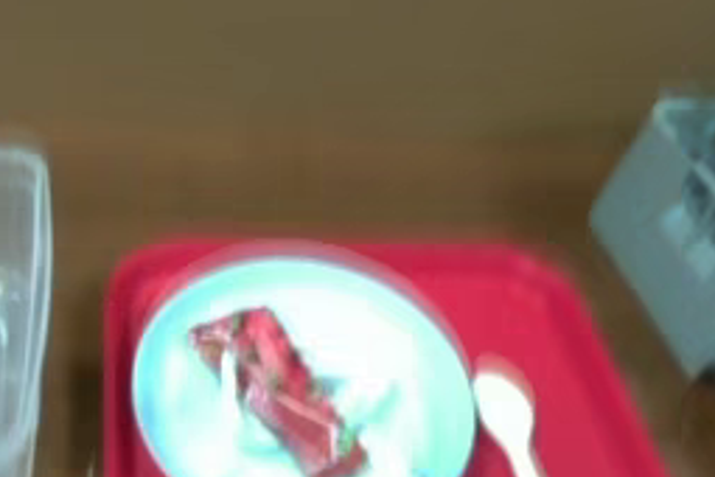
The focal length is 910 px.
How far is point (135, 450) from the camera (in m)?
0.459
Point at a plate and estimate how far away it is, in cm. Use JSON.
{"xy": [374, 346], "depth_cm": 53.3}
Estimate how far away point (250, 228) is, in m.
0.597
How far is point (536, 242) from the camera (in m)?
0.642
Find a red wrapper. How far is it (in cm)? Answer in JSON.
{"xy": [281, 397], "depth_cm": 46.7}
